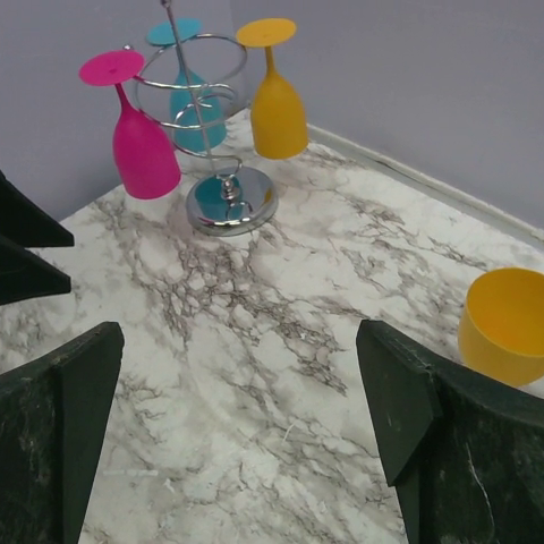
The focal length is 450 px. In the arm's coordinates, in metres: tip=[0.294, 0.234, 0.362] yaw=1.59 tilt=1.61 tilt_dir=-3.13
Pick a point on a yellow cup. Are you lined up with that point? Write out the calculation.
Yellow cup: at (523, 320)
Going straight down, the gripper lands at: (299, 542)
Gap right in the image ~ 0.214 m
Gap up in the image ~ 0.137 m
Image right, in the arm's axes = (cos(yaw), sin(yaw)) = (cos(1.59), sin(1.59)) = (-0.019, 1.000)
Image up, in the arm's axes = (-sin(yaw), cos(yaw)) = (-1.000, -0.019)
Move = gap right * image right + gap up * image up = 0.214 * (-0.019, 1.000) + 0.137 * (-1.000, -0.019) = (-0.141, 0.211) m
Goal = tip + move = (0.294, 0.234) + (-0.141, 0.211) = (0.153, 0.445) m
Distance to move = sqrt((-0.141)**2 + 0.211**2) = 0.254 m
Lined up (within 0.02 m)? 0.254 >= 0.02, so no
